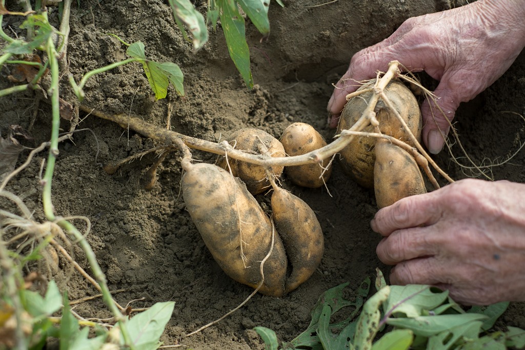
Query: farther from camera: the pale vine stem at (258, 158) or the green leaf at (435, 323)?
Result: The pale vine stem.
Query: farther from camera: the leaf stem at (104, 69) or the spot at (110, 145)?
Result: The spot at (110, 145).
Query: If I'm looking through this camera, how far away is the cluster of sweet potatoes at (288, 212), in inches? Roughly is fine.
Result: 23 inches.
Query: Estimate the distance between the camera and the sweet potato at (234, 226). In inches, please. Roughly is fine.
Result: 22 inches.
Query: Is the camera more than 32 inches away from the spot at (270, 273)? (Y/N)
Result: N.
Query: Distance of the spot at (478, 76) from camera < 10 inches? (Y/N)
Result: N.
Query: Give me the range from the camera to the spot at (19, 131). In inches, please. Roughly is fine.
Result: 23 inches.
